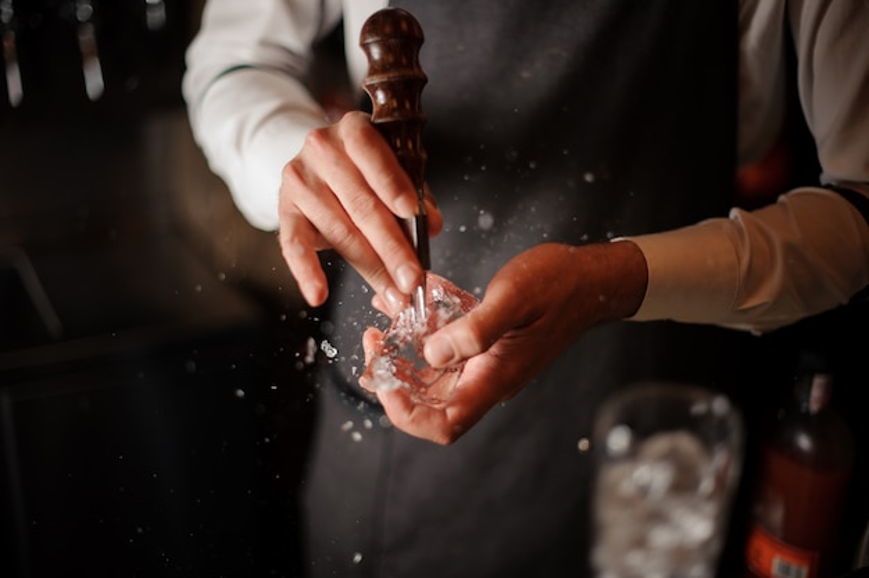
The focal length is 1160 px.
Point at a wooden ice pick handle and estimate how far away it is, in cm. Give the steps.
Position in the image: (399, 97)
Edges: (385, 9), (424, 267)
Apparent size = √((424 - 385)² + (267 - 9)²) = 261 px
Physical size ≈ 14.0 cm
Depth = focal length × physical size / apparent size = 1160 × 14.0 / 261 = 62.2 cm
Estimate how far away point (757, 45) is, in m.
0.785
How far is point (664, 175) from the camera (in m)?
0.781
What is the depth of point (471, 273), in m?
0.690
